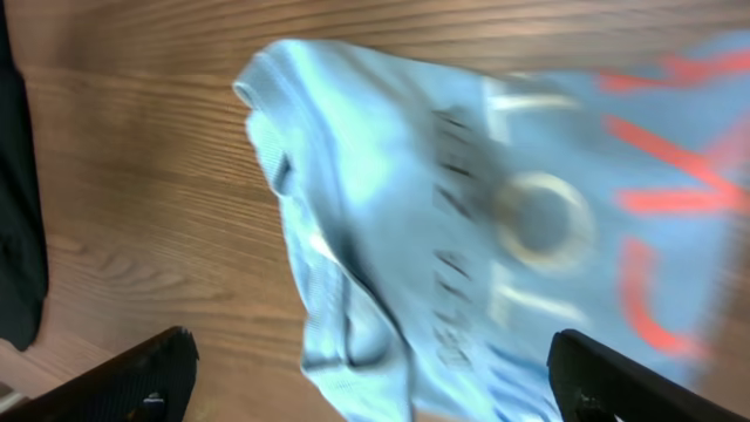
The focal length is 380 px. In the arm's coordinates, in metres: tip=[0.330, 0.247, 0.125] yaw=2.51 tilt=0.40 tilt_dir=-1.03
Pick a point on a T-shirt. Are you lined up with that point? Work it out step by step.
T-shirt: at (511, 204)
Where the gripper would land: (457, 214)
Gap right in the image ≈ 0.028 m
Gap up in the image ≈ 0.008 m
Image right, in the arm's axes = (cos(yaw), sin(yaw)) = (cos(2.51), sin(2.51)) = (-0.807, 0.590)
Image up, in the arm's axes = (-sin(yaw), cos(yaw)) = (-0.590, -0.807)
Move = gap right · image right + gap up · image up = 0.028 · (-0.807, 0.590) + 0.008 · (-0.590, -0.807) = (-0.027, 0.010) m
Goal = tip + move = (0.330, 0.247) + (-0.027, 0.010) = (0.303, 0.257) m
Distance to move = √((-0.027)² + 0.010²) = 0.029 m
Lined up (within 0.02 m)? 0.029 ≥ 0.02, so no
